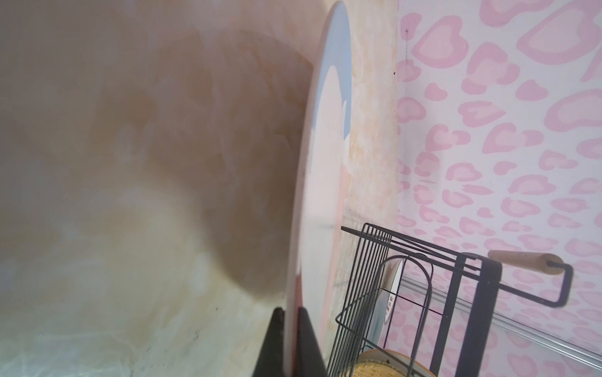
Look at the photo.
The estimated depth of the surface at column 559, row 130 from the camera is 15.7 inches.
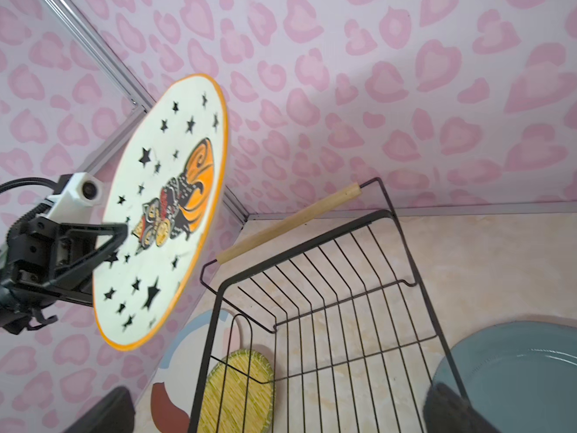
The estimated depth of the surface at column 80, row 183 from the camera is 13.1 inches.
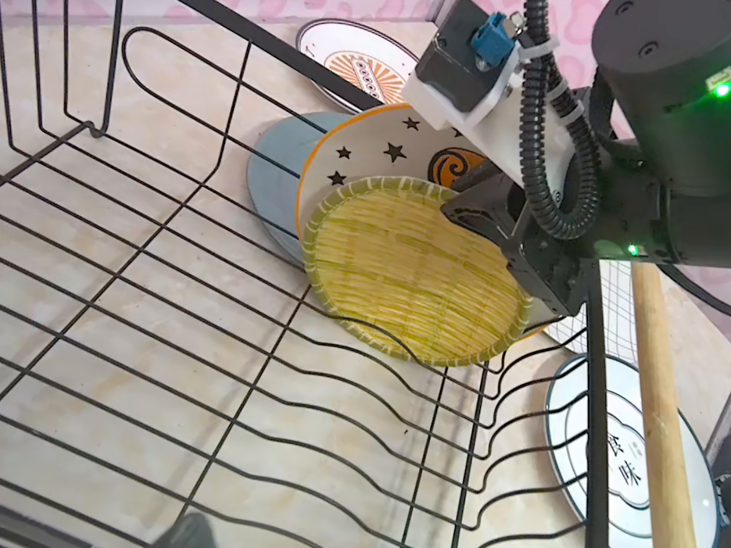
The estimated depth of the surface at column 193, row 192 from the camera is 19.0 inches.
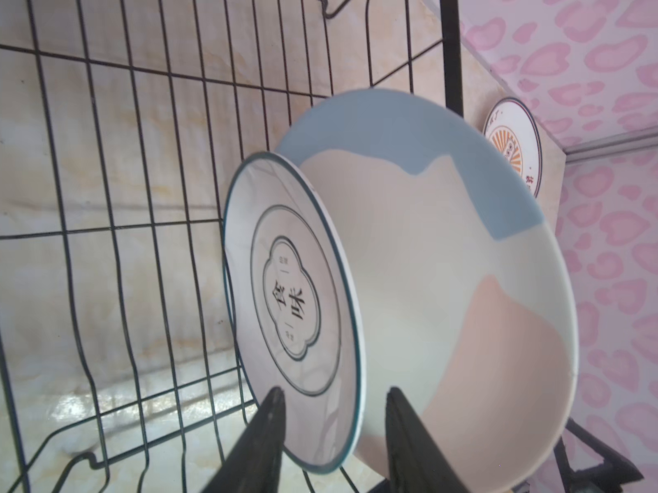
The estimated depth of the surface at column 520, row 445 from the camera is 5.0 inches.
